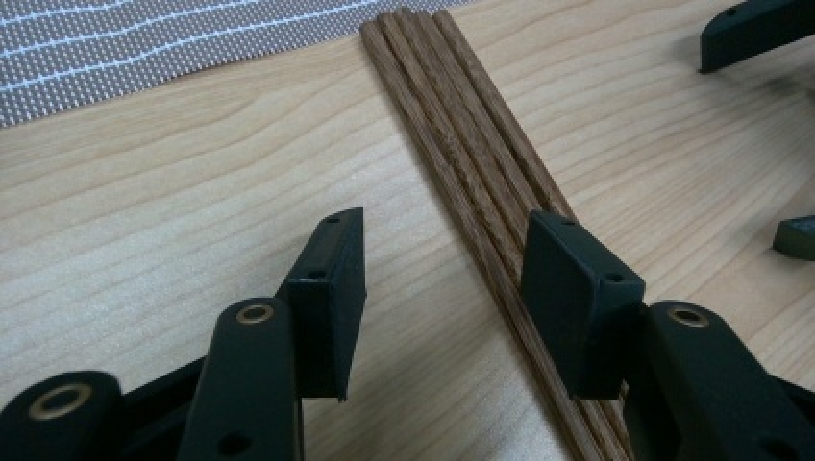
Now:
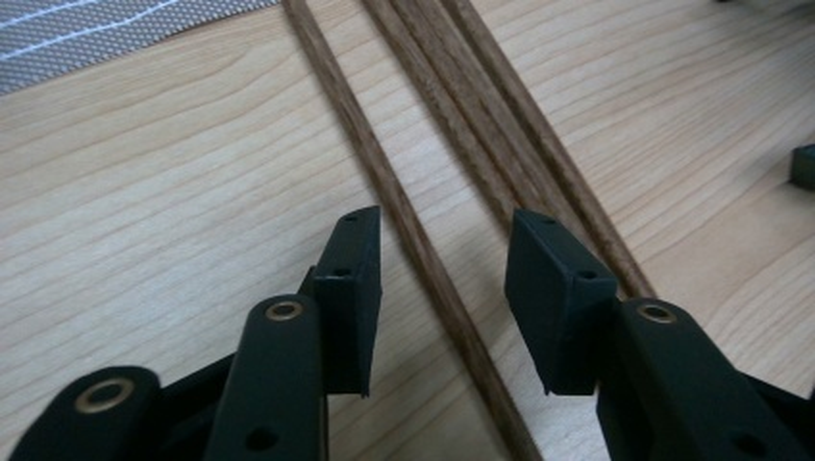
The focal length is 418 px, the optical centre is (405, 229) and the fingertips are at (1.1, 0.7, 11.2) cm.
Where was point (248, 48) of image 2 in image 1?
[258, 94]
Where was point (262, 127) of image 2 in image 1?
[271, 178]
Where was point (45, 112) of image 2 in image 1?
[37, 152]
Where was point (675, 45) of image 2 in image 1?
[666, 111]
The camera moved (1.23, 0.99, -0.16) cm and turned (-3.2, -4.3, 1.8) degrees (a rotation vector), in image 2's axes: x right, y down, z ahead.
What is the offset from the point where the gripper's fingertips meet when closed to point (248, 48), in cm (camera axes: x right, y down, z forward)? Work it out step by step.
In image 1: (258, 94)
Lens distortion: small
Corrected for the turn = (258, 94) rotated by (3.2, 4.3, -1.8) degrees = (285, 75)
Parallax in x = 285 - 248 = 37 px
Pixels from centre = 285 - 405 = -120 px
Depth = (focal length · move right - pixels from centre · move ahead) / parallax = (418 · 1.23 - (-120) · (-0.16)) / 37 = (514.14 - 19.2) / 37 = 494.94 / 37 = 13.4 cm
Right of the camera = (x - centre x) · depth / focal length = (248 - 405) · 13.4 / 418 = -5.0 cm
Down from the camera = (y - centre y) · depth / focal length = (48 - 229) · 13.4 / 418 = -5.8 cm
From the fingertips = (right, down, depth) - fingertips = (-5.0, -5.8, 13.4) - (1.1, 0.7, 11.2) = (-6.1, -6.5, 2.2) cm
Would the fingertips close on that exact spot? no
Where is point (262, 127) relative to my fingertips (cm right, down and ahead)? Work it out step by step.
In image 1: (271, 178)
Lens distortion: small
Corrected for the turn = (271, 178) rotated by (3.2, 4.3, -1.8) degrees = (302, 159)
Parallax in x = 302 - 262 = 40 px
Pixels from centre = 302 - 405 = -103 px
Depth = (focal length · move right - pixels from centre · move ahead) / parallax = (418 · 1.23 - (-103) · (-0.16)) / 40 = (514.14 - 16.48) / 40 = 497.66 / 40 = 12.4 cm
Right of the camera = (x - centre x) · depth / focal length = (262 - 405) · 12.4 / 418 = -4.2 cm
Down from the camera = (y - centre y) · depth / focal length = (127 - 229) · 12.4 / 418 = -3.0 cm
From the fingertips = (right, down, depth) - fingertips = (-4.2, -3.0, 12.4) - (1.1, 0.7, 11.2) = (-5.3, -3.7, 1.2) cm
Would the fingertips close on that exact spot? no
